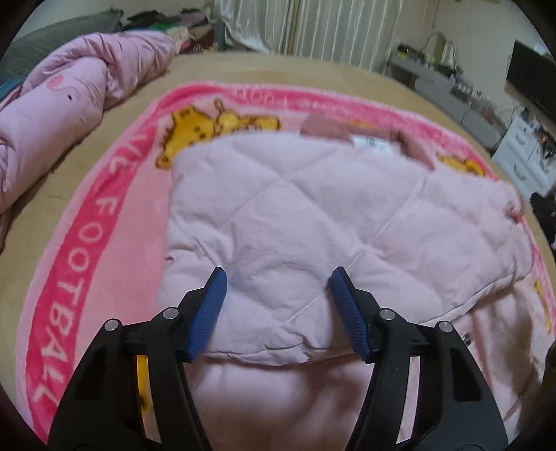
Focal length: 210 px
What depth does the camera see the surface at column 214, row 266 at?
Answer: 4.8 in
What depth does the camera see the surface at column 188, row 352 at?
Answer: 2.4 in
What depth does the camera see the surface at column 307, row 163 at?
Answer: 6.4 in
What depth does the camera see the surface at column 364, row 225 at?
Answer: 5.3 in
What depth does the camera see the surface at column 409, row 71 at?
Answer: 64.5 in
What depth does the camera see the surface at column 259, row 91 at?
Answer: 16.7 in
